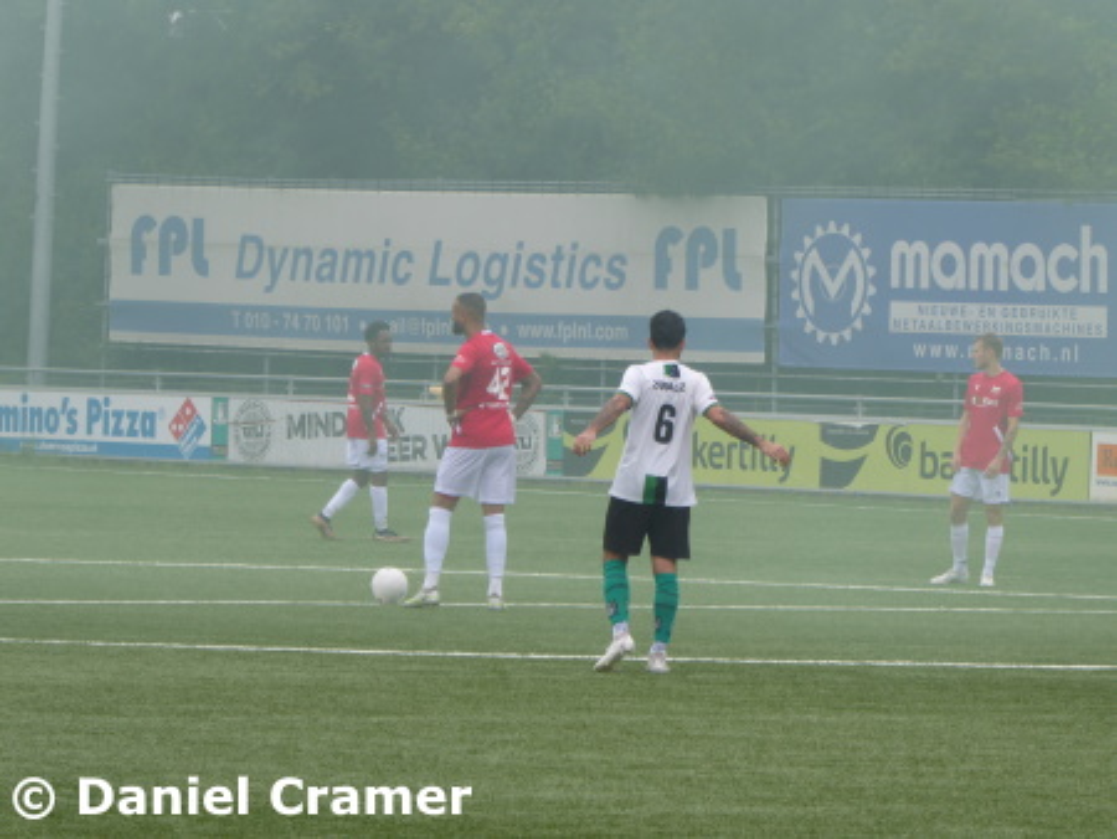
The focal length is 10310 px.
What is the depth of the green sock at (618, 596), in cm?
5205.0
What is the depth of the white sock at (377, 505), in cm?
8320.0
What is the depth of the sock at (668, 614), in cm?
5200.0
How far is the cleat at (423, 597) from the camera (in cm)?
6220.0
